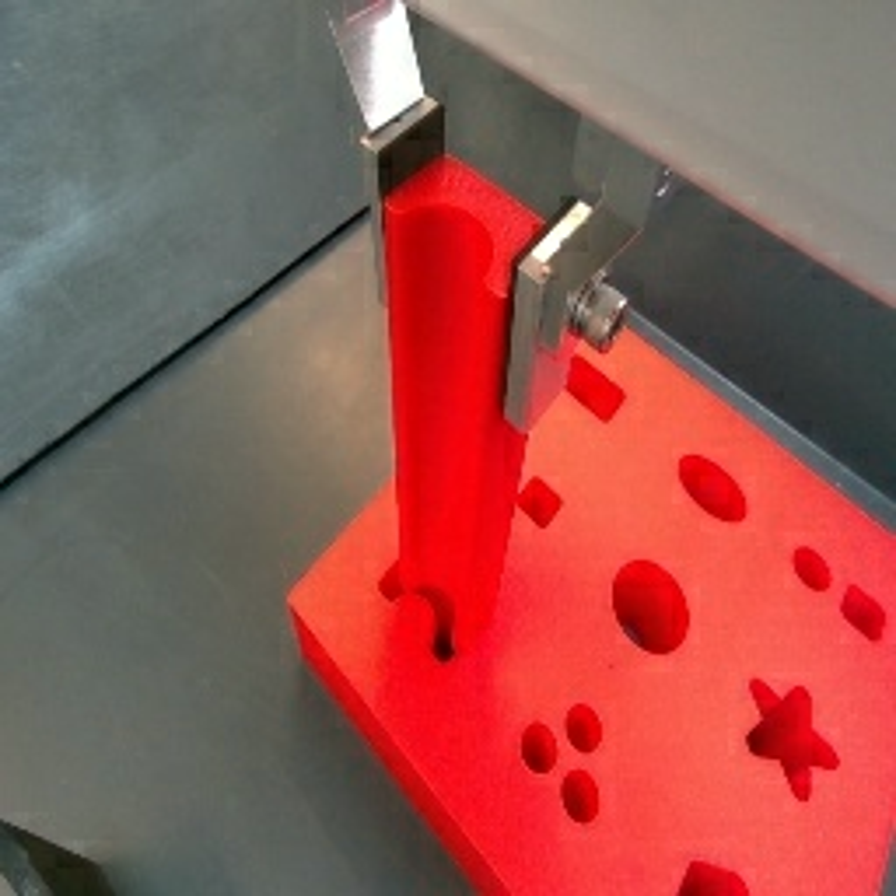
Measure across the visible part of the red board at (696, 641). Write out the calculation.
Actual span ~ 24.0 cm
Edge pixels: (439, 832), (864, 518)
Apparent span = sqrt((864 - 439)**2 + (832 - 518)**2) = 528 px
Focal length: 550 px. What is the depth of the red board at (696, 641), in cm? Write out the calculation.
Depth = focal length * actual span / apparent span = 550 * 24.0 / 528 = 25.0 cm
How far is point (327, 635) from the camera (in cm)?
23.0
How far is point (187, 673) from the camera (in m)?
0.265
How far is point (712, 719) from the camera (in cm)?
22.4
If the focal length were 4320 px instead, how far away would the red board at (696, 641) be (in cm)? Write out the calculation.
Depth = focal length * actual span / apparent span = 4320 * 24.0 / 528 = 196.4 cm
